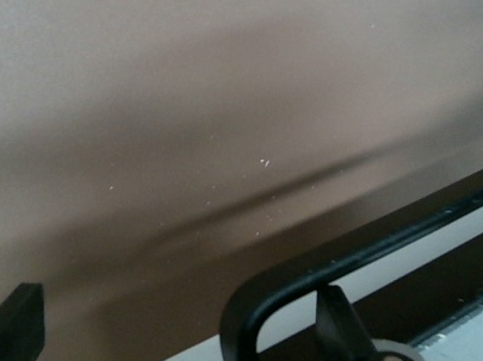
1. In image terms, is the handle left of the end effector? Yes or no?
no
